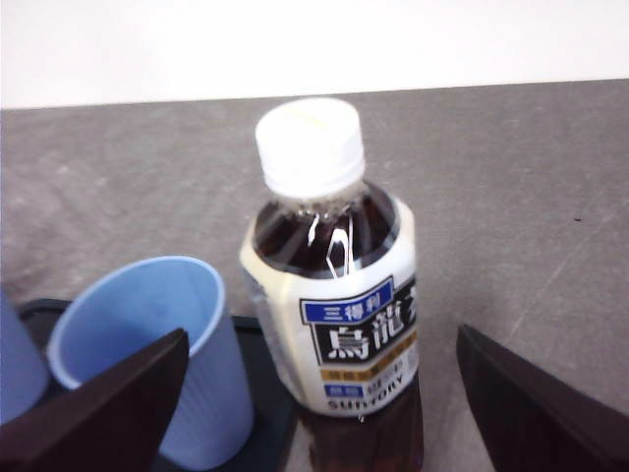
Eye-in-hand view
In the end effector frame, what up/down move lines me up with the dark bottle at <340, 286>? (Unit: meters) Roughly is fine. up 0.01
